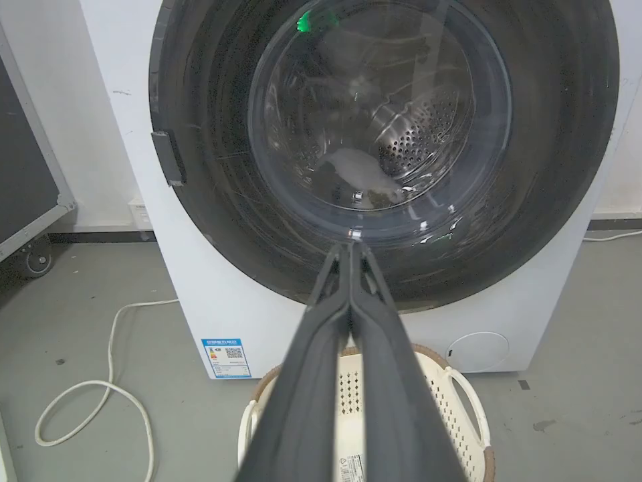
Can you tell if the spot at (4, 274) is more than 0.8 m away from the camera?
yep
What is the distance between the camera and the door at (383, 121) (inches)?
16.3 in
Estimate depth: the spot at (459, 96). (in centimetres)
37.6 cm
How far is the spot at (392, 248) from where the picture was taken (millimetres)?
446 mm
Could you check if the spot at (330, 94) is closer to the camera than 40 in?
yep
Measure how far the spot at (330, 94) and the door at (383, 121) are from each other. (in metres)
0.075 m
